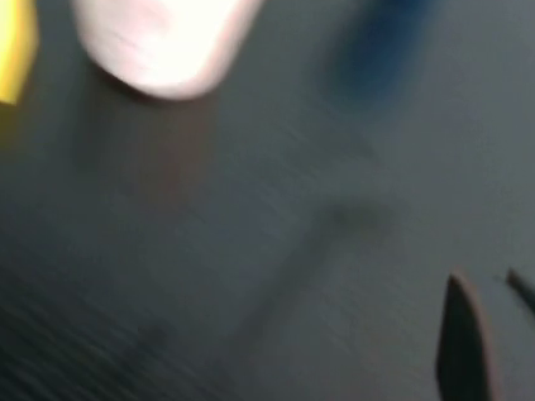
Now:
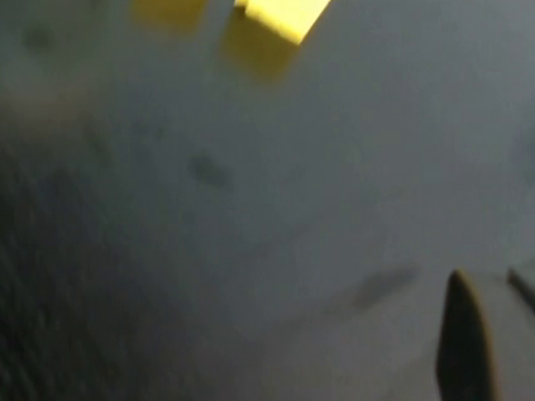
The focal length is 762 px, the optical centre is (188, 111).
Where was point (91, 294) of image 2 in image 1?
out of view
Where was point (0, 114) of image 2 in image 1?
out of view
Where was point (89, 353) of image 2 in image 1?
out of view
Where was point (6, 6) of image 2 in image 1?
out of view
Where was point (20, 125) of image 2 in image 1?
out of view
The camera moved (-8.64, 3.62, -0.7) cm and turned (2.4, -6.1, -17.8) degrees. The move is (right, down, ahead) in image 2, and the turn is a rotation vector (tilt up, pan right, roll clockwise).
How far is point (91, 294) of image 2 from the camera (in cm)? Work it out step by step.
In image 1: out of view, so can't triangulate
Depth: about 23.3 cm
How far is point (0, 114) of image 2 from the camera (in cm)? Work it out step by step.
In image 1: out of view, so can't triangulate
Depth: about 25.9 cm
